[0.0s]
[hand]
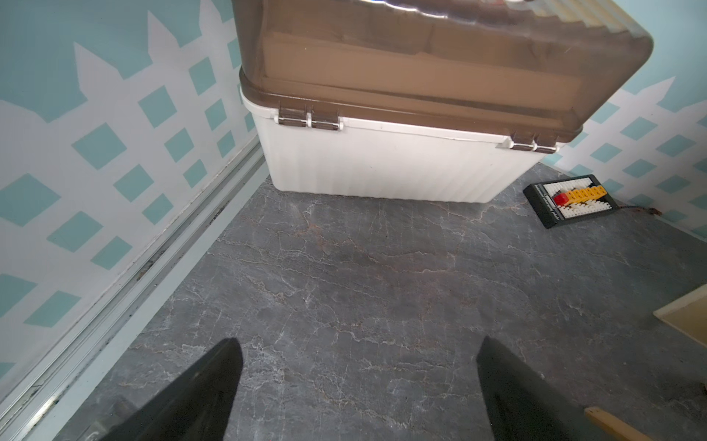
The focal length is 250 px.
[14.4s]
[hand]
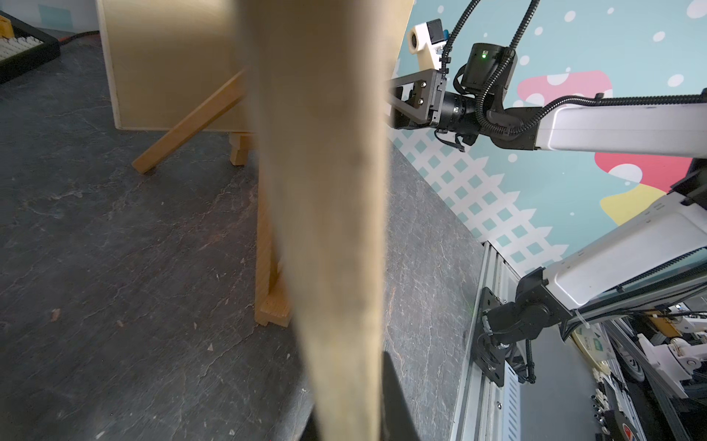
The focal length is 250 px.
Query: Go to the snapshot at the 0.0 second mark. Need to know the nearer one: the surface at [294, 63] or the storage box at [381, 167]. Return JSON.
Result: {"estimate": "surface at [294, 63]"}
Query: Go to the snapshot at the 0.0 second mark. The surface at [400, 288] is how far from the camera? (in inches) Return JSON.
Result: {"estimate_in": 11.2}
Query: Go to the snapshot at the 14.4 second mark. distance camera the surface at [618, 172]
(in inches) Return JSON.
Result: {"estimate_in": 20.5}
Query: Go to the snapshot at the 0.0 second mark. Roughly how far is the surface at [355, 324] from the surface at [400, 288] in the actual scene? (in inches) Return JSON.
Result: {"estimate_in": 2.5}
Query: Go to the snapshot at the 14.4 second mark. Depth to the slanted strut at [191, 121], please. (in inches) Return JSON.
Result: {"estimate_in": 8.7}
